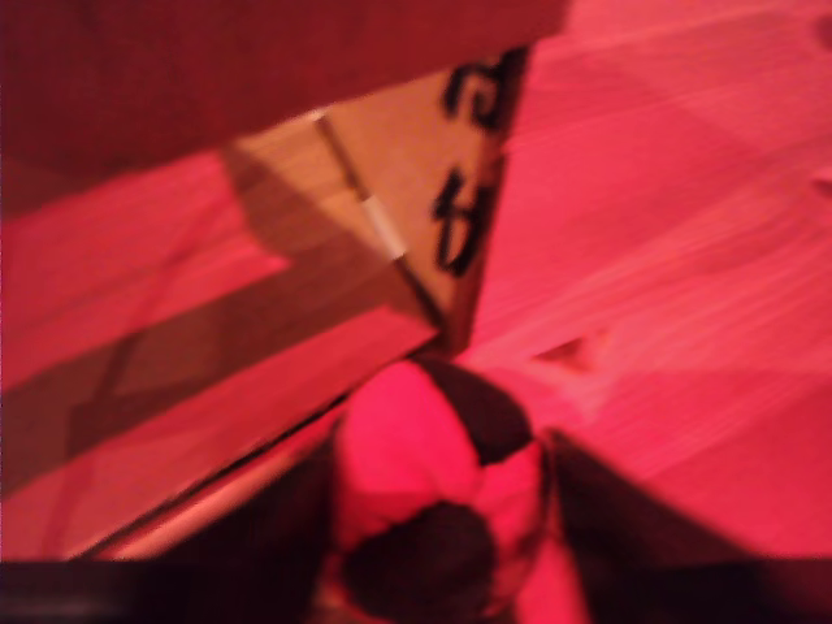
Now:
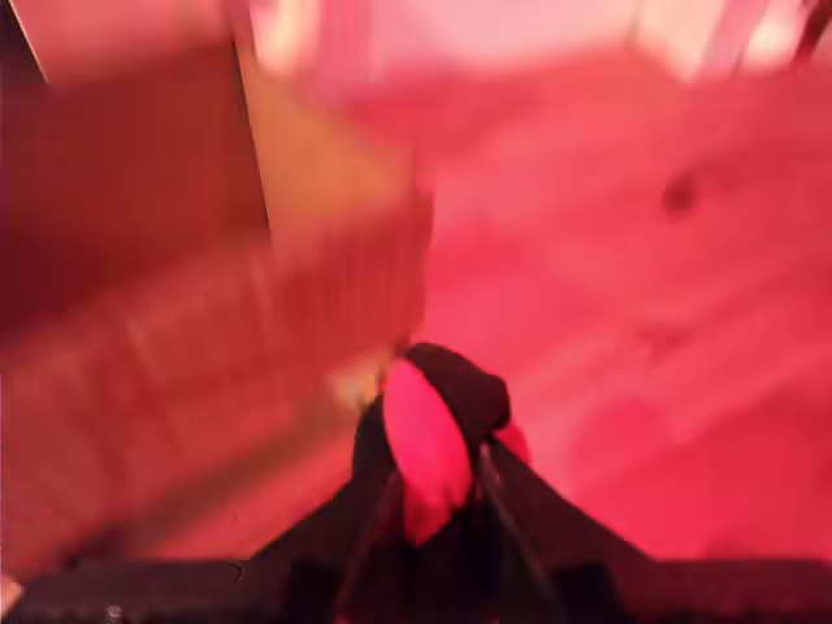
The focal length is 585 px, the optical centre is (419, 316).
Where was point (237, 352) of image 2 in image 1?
out of view
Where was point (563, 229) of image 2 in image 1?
[684, 65]
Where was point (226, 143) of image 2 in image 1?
out of view
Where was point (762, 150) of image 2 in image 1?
out of view
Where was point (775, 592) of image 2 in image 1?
on the gripper
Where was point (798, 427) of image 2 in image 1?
out of view
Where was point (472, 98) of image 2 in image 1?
out of view
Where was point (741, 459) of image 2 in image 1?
out of view
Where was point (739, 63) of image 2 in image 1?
out of view
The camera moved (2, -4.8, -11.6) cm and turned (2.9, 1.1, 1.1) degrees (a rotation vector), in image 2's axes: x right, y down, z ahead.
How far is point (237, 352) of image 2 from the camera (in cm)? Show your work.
Match in image 1: out of view, so can't triangulate
Estimated depth ≈ 16.2 cm
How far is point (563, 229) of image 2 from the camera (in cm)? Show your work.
Match in image 1: (684, 65)
Lens distortion: small
Corrected for the turn = (684, 65) rotated by (-2.9, -1.1, -1.1) degrees = (661, 96)
Parallax in y = 96 − 229 = -133 px
Pixels from centre = 96 − 316 = -220 px
Depth = (focal length × move down − pixels from centre × move ahead) ÷ parallax = (585 × (-4.8) − (-220) × (-11.6)) ÷ (-133) = (-2808 − 2552) ÷ (-133) = -5360 ÷ (-133) = 40.3 cm
